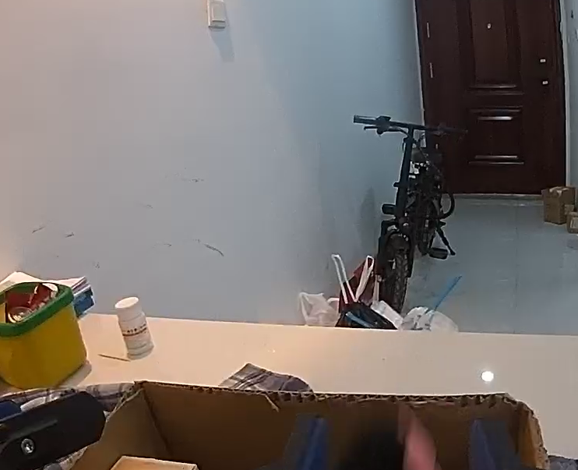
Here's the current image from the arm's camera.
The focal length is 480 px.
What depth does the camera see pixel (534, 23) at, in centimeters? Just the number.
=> 326.5
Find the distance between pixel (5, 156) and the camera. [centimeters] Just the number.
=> 75.6
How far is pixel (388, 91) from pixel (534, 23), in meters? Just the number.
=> 1.565
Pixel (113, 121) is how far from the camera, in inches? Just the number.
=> 39.4
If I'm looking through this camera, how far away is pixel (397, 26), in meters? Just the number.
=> 3.169
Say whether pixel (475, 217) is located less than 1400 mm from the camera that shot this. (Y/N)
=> N
